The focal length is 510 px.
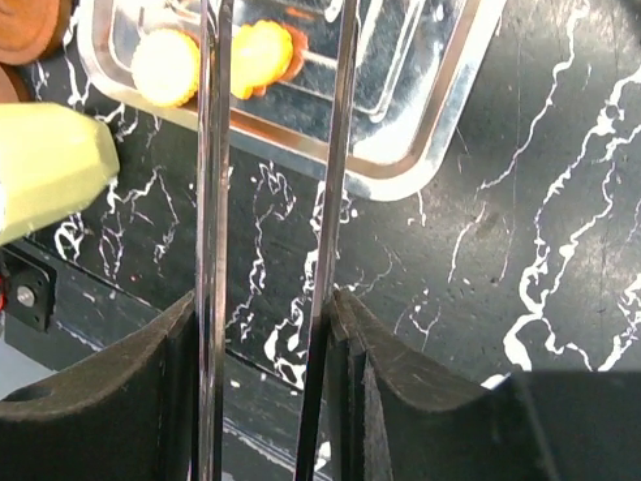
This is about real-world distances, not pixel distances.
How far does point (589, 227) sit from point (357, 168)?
0.131 m

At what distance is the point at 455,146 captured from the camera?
29.3 cm

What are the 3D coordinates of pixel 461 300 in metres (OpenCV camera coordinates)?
(0.086, 0.037, 0.320)

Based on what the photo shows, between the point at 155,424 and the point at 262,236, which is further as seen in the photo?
the point at 262,236

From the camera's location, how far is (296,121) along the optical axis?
319mm

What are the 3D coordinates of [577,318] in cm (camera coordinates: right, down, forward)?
(14.7, 4.5, 30.0)

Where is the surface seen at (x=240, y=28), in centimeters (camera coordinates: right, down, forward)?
(-4.9, -13.0, 31.1)

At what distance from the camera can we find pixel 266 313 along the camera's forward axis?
0.374m

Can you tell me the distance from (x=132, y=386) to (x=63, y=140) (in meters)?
0.290

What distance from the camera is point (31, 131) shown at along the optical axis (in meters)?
0.298

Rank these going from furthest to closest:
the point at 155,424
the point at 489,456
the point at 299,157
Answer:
the point at 299,157 > the point at 155,424 > the point at 489,456

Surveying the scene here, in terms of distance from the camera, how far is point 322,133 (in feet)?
1.038

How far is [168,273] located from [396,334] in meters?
0.180

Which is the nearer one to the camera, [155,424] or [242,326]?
[155,424]

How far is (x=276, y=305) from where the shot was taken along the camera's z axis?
1.207ft

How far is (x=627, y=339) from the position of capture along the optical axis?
29.4cm

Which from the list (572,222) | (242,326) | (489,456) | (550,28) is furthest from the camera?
(242,326)

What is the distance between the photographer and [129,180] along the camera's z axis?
0.378 metres

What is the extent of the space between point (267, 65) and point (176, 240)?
0.154m

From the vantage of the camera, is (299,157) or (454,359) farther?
(454,359)

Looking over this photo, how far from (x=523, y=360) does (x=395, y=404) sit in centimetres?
28.3

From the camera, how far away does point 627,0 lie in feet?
0.807

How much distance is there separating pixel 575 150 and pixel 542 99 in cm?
3.2
